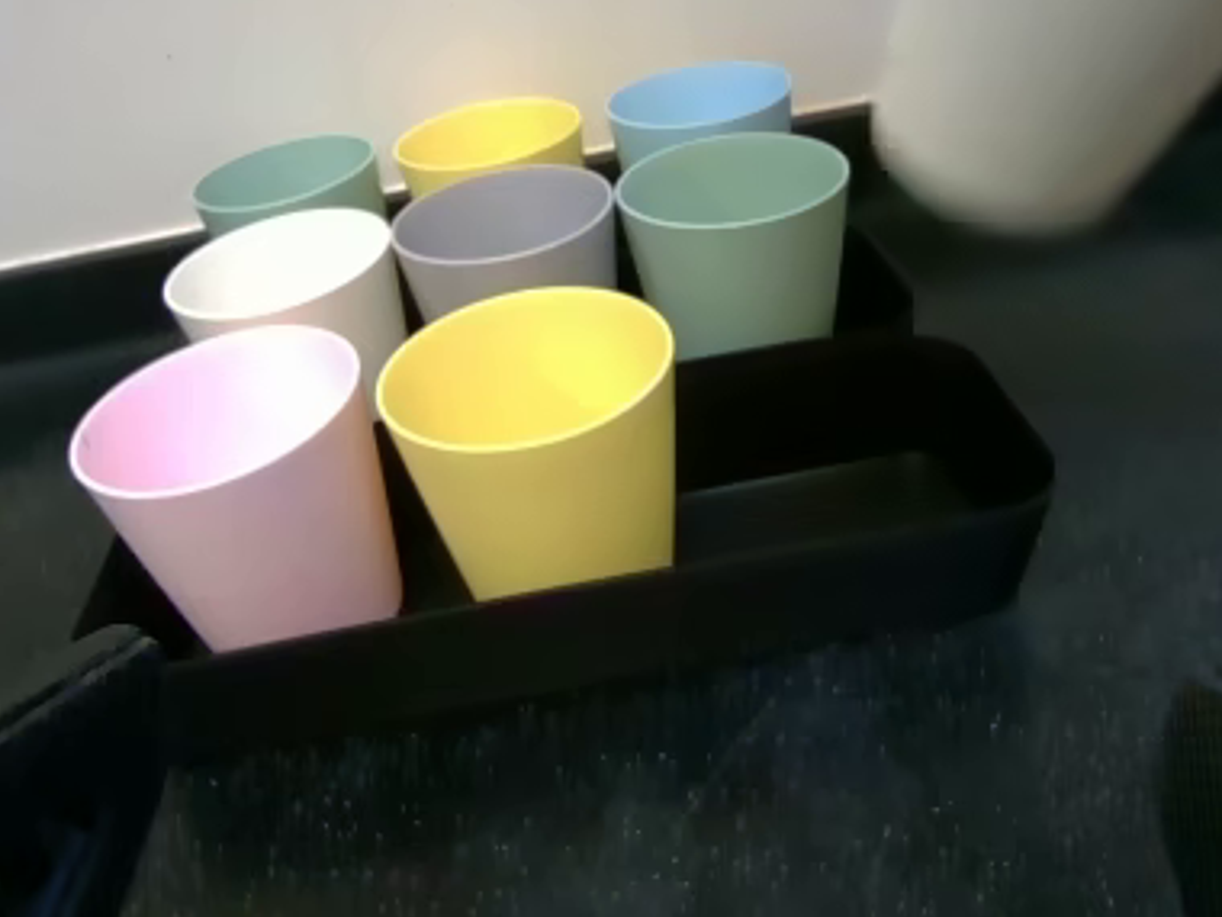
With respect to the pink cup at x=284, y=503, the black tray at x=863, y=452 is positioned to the right in the frame.
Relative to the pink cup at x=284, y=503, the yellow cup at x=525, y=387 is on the right in the image.
